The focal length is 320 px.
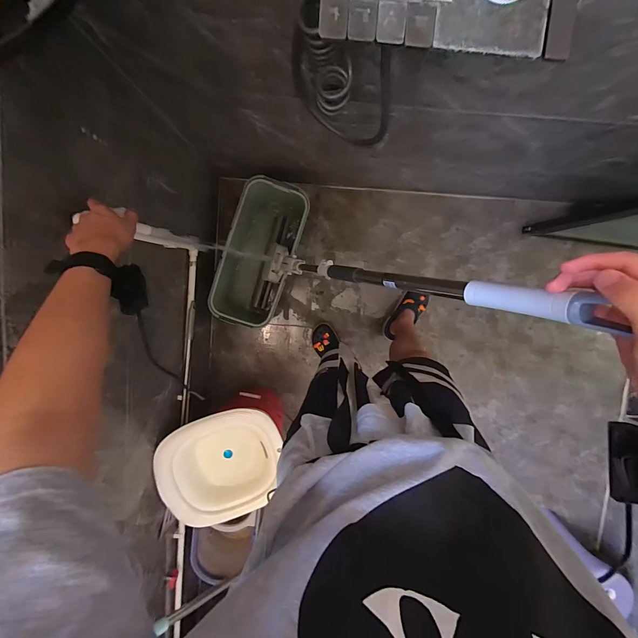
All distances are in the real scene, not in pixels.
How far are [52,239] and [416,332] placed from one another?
1282mm

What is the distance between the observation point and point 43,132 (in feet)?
1.601

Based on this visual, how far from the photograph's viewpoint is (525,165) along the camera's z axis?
1.127 meters

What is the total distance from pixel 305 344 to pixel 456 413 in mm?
947

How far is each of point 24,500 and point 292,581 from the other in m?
0.181

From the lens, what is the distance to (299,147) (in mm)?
1022

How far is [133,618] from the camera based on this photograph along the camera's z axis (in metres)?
0.194

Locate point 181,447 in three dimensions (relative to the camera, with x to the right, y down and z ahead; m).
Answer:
(-0.443, 0.415, 1.018)

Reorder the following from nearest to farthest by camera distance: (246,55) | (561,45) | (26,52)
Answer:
(561,45) → (26,52) → (246,55)

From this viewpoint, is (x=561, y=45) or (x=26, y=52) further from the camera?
(x=26, y=52)

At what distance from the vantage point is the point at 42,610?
167 mm

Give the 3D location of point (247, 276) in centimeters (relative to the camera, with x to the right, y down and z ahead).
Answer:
(-31.5, -18.7, 139.3)

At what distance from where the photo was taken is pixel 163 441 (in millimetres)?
977

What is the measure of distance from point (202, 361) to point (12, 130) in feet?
3.426

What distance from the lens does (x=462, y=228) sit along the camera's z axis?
1.332 m

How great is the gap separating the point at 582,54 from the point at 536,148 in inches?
14.97

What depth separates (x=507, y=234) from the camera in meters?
1.356

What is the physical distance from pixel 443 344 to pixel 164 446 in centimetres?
117.5

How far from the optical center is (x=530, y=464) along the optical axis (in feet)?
4.948

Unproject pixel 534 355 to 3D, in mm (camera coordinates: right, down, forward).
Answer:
(1001, 172, 1466)

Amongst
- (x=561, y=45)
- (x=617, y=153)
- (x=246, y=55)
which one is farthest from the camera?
(x=617, y=153)

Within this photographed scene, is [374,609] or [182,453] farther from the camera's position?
[182,453]
